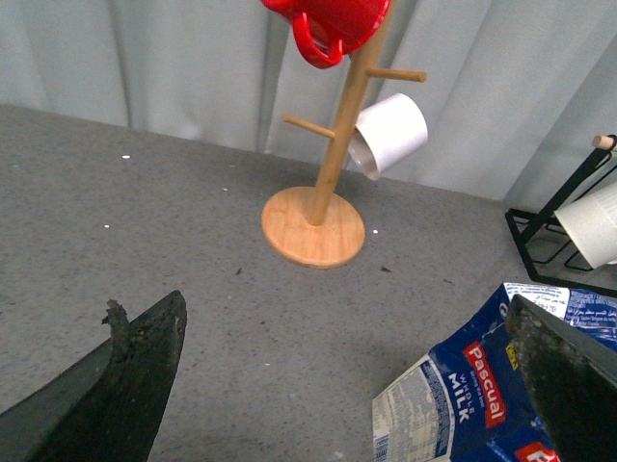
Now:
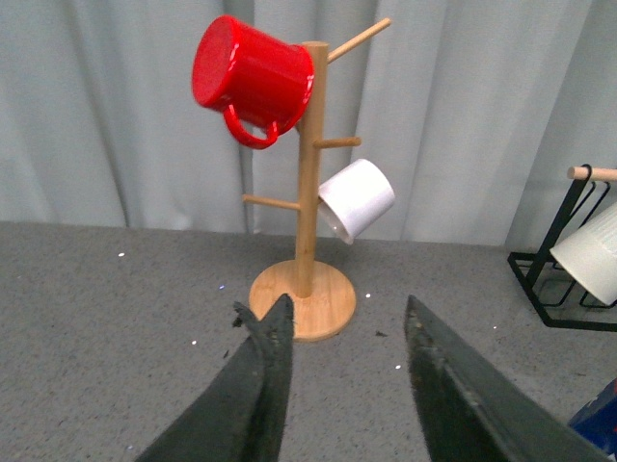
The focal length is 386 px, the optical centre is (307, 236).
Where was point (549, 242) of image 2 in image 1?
[553, 204]
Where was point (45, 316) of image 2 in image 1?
[50, 211]
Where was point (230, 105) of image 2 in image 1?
[304, 13]
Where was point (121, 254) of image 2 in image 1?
[126, 156]
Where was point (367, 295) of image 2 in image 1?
[375, 231]
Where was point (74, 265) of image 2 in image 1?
[76, 161]
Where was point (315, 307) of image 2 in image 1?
[327, 236]
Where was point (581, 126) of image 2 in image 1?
[611, 94]
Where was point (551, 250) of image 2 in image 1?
[556, 213]
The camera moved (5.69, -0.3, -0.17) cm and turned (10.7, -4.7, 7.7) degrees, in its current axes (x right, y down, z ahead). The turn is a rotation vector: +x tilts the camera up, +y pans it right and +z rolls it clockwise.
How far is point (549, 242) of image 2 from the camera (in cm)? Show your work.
Same point in image 1: (553, 204)
Lens distortion: small
Without the rotation = (553, 204) rotated by (-10.7, 4.7, -7.7) degrees = (596, 240)
Parallax in x = 596 - 549 = 47 px
Pixels from centre = 596 - 307 = 289 px
Depth = (focal length * move right - pixels from centre * move ahead) / parallax = (386 * 5.69 - 289 * (-0.17)) / 47 = (2196.34 - (-49.13)) / 47 = 2245.47 / 47 = 47.8 cm
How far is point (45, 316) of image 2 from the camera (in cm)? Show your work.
Same point in image 1: (50, 211)
Lens distortion: small
Without the rotation = (50, 211) rotated by (-10.7, 4.7, -7.7) degrees = (94, 314)
Parallax in x = 94 - 45 = 49 px
Pixels from centre = 94 - 307 = -213 px
Depth = (focal length * move right - pixels from centre * move ahead) / parallax = (386 * 5.69 - (-213) * (-0.17)) / 49 = (2196.34 - 36.21) / 49 = 2160.13 / 49 = 44.1 cm
